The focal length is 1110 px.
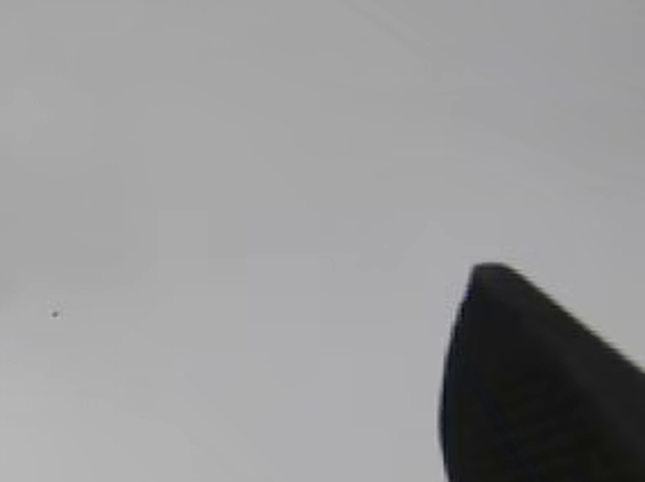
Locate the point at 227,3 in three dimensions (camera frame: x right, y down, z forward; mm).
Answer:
(-36, -92, 422)

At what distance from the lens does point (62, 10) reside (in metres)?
0.414

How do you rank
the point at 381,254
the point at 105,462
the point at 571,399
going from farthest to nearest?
the point at 381,254 → the point at 105,462 → the point at 571,399

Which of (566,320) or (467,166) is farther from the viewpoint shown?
(467,166)

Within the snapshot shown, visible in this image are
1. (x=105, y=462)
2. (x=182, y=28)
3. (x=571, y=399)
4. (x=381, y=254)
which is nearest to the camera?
(x=571, y=399)

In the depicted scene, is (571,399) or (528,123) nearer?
(571,399)

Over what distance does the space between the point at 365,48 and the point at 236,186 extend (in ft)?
0.265

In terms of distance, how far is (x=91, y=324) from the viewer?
34.0 centimetres

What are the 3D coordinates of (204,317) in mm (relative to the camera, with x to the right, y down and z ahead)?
(-36, 24, 346)

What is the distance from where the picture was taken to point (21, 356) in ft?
1.090

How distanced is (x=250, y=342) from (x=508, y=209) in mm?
100

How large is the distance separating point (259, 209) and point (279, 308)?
1.51 inches

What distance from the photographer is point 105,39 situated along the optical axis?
1.336 feet

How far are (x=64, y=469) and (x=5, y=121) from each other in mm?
132

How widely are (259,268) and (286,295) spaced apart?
0.51 inches

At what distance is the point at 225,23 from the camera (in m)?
0.416

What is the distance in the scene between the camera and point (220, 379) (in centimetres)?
33.5

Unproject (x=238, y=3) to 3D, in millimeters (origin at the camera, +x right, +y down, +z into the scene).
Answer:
(-32, -92, 423)

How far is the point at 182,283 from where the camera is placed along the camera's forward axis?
0.352m

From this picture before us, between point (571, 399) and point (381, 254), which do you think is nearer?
point (571, 399)

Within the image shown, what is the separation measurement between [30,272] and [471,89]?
0.562 feet

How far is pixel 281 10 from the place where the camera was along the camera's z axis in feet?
1.386

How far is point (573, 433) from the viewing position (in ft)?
0.313
